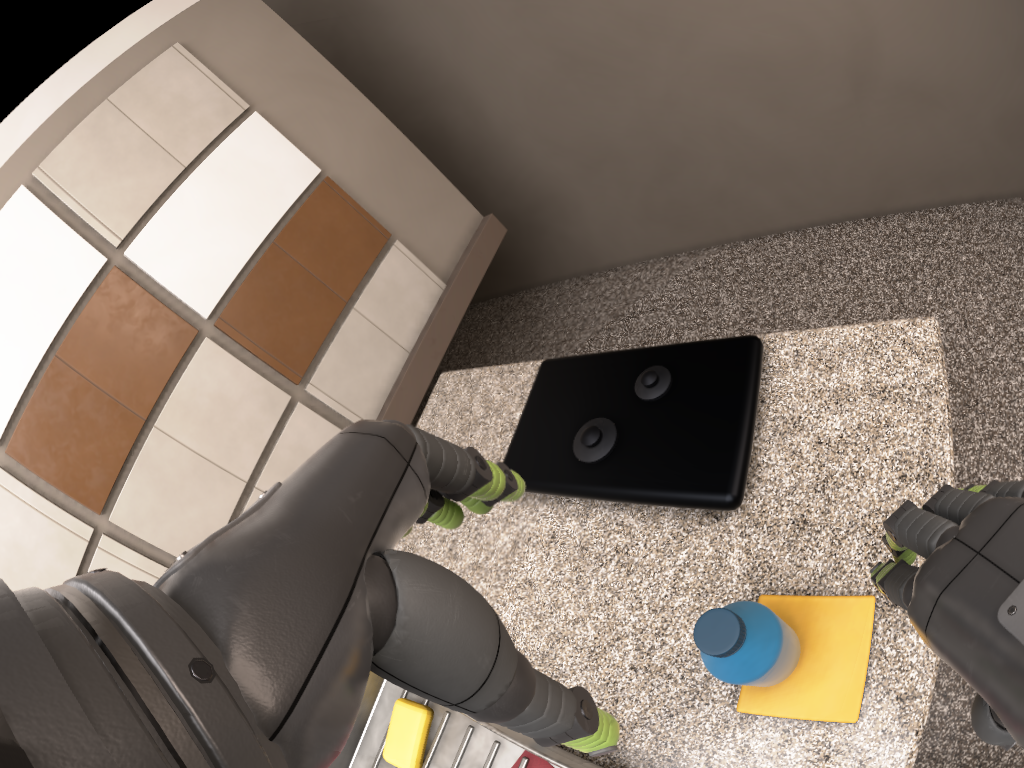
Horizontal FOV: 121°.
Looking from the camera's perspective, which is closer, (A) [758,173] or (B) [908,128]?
(B) [908,128]

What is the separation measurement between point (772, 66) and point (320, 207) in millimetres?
1410

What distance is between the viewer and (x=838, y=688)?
0.32m

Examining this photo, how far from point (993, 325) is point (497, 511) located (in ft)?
4.96

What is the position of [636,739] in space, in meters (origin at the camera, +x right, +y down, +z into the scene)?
(0.137, 0.392, 0.425)

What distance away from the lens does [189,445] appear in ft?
2.76

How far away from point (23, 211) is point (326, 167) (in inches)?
29.91

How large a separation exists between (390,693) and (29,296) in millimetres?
997

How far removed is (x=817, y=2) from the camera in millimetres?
894

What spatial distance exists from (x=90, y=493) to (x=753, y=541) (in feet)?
3.63

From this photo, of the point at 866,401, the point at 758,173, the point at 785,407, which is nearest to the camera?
the point at 866,401

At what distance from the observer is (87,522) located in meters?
0.67

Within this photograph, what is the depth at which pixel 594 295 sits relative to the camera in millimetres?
2262

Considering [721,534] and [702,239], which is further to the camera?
[702,239]

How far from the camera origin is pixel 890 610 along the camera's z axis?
33.7cm

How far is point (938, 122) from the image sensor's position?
3.213 feet

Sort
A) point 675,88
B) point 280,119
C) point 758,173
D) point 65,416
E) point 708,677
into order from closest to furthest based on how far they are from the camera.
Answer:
point 708,677
point 65,416
point 280,119
point 675,88
point 758,173

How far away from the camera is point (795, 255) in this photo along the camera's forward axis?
1595 mm

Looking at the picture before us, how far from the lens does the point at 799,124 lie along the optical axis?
127.5 cm

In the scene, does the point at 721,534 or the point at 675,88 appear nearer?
the point at 721,534

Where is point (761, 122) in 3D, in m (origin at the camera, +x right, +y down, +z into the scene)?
(0.849, -0.890, 1.338)

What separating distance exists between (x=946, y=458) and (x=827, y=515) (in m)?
0.15

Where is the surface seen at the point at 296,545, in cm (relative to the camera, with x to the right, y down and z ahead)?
(-3.8, 2.9, 7.8)
